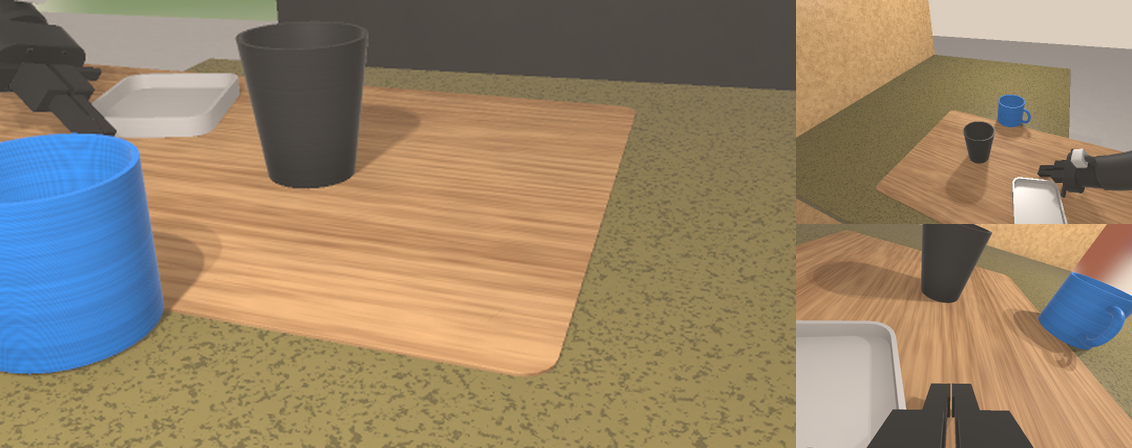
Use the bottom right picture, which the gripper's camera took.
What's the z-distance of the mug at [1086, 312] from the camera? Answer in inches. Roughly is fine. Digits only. 8
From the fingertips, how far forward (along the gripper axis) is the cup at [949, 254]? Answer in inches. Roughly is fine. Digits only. 3
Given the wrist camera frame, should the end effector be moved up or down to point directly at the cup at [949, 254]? up
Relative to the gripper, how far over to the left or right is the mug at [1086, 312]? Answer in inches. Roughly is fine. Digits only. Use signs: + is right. 7
